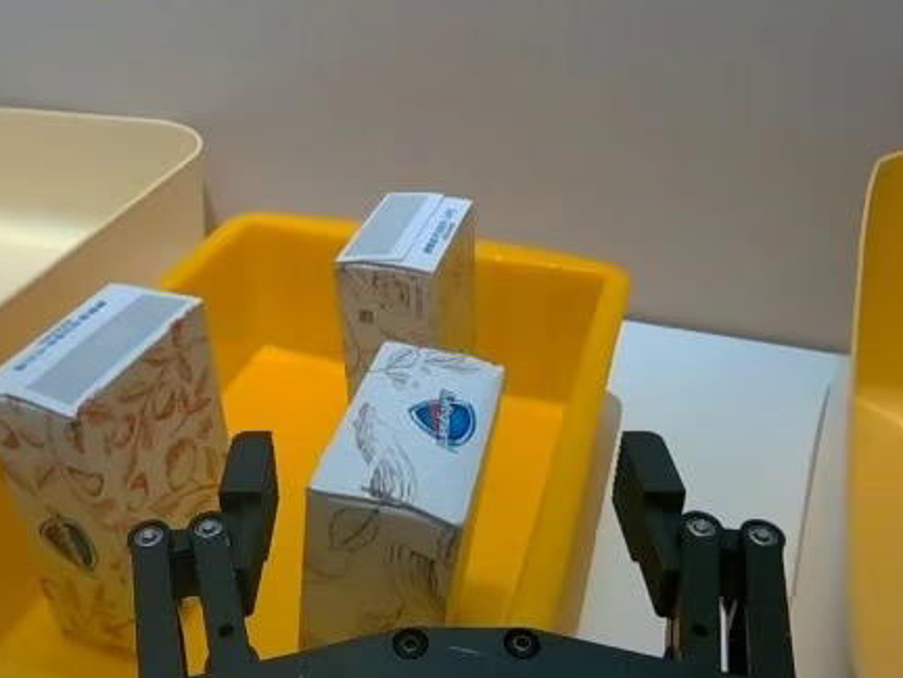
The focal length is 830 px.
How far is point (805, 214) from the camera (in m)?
0.383
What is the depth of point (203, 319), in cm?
25.0
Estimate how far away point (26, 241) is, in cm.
51.2
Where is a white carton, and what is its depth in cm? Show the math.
Position in the image: (391, 492)
Endpoints: (309, 484), (471, 518)
Apparent span = sqrt((471 - 309)^2 + (518 - 484)^2) = 166 px
Physical span: about 3.5 cm
Depth = focal length * physical span / apparent span = 830 * 3.5 / 166 = 17.5 cm
